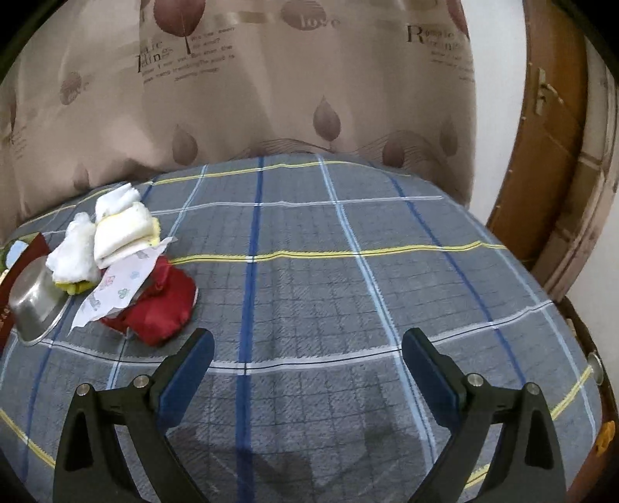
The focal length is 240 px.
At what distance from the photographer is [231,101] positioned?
12.51 inches

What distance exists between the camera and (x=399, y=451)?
9.5cm

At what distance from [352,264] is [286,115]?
314 mm

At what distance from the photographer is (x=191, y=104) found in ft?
0.995

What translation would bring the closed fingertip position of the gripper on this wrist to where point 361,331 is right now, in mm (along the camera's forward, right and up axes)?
(35, 37, -13)

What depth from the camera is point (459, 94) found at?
0.281m

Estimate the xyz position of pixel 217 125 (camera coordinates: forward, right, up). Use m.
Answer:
(0.350, -0.161, 0.242)

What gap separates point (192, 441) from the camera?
0.311 ft

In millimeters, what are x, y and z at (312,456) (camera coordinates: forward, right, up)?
(96, 2, -103)

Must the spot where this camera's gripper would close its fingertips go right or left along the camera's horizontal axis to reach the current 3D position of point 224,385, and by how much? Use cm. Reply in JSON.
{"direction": "left", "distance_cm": 5.3}

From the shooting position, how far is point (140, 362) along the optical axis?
0.421ft

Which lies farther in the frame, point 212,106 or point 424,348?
point 212,106

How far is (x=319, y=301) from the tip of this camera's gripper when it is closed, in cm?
5.7

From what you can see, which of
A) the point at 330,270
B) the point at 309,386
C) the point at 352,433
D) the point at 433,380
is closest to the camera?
the point at 433,380

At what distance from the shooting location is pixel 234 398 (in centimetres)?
12.1

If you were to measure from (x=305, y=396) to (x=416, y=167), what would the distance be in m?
0.528

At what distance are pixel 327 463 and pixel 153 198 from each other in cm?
40.7

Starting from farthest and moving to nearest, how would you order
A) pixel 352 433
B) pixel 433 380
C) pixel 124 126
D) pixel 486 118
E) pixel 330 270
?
pixel 486 118, pixel 124 126, pixel 330 270, pixel 352 433, pixel 433 380

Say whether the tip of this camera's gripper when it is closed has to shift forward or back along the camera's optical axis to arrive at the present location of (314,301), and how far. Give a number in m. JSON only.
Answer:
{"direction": "forward", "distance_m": 0.056}

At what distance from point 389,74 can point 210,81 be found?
1.053 feet

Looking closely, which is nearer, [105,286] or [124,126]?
[105,286]

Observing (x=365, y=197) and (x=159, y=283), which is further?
(x=365, y=197)

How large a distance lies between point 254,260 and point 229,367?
0.108 m

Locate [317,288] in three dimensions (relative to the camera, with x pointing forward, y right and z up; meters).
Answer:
(0.197, 0.007, -0.021)

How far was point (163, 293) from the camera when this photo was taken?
0.481ft

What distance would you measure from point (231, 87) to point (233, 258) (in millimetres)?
295

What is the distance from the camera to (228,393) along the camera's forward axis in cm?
12.3
